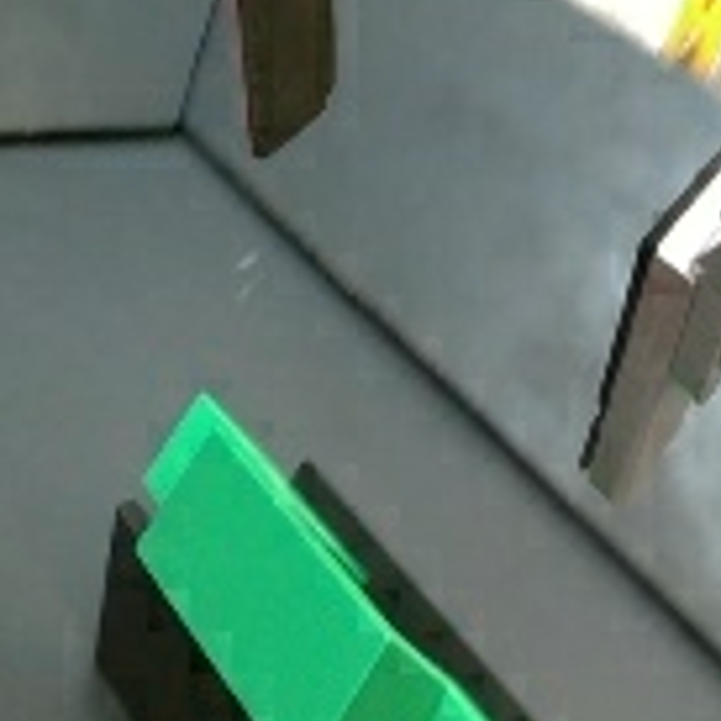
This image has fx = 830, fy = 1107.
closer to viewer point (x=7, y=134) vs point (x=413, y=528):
point (x=413, y=528)
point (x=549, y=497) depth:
0.416 m
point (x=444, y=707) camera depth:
0.217 m
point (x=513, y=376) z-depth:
0.437 m
